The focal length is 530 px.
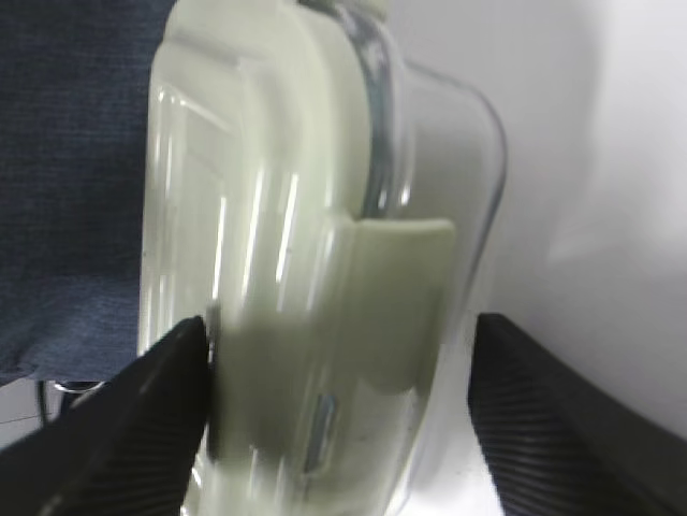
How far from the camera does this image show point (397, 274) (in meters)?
0.091

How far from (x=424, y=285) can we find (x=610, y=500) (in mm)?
42

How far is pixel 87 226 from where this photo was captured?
209mm

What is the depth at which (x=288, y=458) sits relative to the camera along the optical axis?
100 mm

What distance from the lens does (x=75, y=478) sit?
0.208ft

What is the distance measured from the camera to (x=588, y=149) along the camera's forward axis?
0.381 feet

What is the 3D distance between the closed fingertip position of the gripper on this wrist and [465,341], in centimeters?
4.4

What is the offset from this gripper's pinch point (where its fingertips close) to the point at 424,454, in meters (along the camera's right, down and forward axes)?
(0.026, 0.042, 0.046)

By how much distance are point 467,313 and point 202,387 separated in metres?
0.074

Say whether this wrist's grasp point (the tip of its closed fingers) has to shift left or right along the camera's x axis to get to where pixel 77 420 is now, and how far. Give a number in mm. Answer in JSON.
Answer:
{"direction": "left", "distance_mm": 38}

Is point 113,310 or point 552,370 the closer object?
point 552,370

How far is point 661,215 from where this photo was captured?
4.09 inches

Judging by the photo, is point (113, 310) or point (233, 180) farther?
point (113, 310)

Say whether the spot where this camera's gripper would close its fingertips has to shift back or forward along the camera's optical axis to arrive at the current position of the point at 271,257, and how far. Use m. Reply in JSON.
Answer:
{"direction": "back", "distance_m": 0.024}

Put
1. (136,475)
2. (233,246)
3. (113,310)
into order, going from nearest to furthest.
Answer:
(136,475)
(233,246)
(113,310)

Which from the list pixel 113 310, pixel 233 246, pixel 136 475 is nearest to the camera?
pixel 136 475

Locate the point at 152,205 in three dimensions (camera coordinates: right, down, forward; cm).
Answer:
(-5.8, -1.0, 16.0)

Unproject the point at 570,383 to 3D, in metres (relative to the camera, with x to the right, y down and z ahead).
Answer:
(0.037, 0.024, 0.087)

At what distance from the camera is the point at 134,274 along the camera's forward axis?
0.742 feet

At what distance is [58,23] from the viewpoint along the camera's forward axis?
0.195 meters

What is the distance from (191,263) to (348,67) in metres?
0.070

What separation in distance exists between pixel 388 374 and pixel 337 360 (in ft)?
0.037

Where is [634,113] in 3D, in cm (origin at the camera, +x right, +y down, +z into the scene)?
(5.8, -2.5, 10.8)

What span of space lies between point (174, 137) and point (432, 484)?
129mm

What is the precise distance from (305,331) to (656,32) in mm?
89

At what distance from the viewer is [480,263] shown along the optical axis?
14.1cm
